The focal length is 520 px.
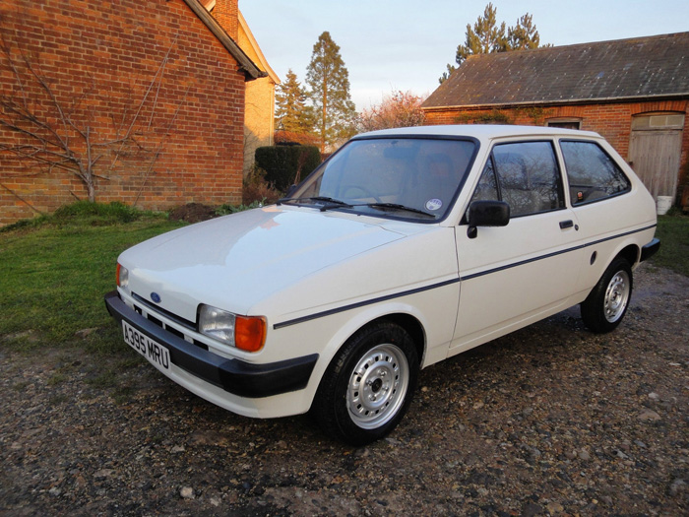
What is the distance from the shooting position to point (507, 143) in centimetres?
350

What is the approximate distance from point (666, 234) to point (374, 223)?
950 centimetres

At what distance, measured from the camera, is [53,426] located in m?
2.91

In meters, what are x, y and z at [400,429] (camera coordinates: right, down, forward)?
(0.32, 0.99, 2.99)

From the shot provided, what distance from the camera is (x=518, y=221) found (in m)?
3.38

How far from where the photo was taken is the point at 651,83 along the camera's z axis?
595 inches

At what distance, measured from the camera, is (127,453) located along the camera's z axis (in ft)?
8.77

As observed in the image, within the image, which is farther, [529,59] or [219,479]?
[529,59]

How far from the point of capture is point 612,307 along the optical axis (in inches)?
182

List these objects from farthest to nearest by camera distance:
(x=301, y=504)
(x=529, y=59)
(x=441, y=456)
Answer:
(x=529, y=59), (x=441, y=456), (x=301, y=504)

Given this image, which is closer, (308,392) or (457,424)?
(308,392)

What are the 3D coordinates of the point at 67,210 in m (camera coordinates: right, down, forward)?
(-4.89, -0.85, 9.13)

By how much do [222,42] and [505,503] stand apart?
1035 centimetres

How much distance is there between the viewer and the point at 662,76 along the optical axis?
15.1m

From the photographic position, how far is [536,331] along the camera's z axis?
474cm

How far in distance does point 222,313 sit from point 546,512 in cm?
171

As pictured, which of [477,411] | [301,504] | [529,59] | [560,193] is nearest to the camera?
[301,504]

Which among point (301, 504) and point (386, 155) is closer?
point (301, 504)

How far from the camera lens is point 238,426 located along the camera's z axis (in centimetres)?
297

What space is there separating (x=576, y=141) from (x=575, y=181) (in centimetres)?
43

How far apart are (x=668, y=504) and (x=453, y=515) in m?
1.02

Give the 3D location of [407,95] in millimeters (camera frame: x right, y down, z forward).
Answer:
(3407, -8908, 28234)

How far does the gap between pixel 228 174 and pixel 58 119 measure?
333 cm
